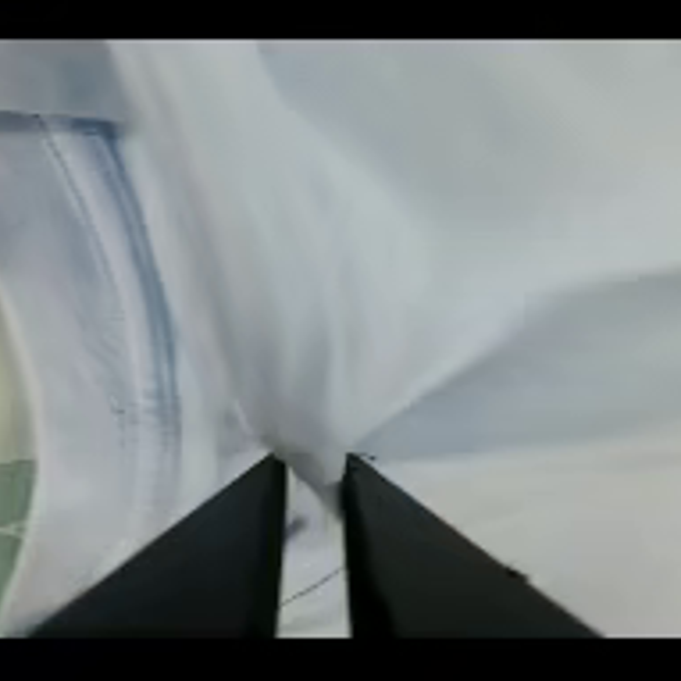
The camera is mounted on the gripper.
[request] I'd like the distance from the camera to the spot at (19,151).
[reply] 164 millimeters
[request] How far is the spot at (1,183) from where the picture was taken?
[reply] 166 millimeters
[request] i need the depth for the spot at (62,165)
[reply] 168 millimeters
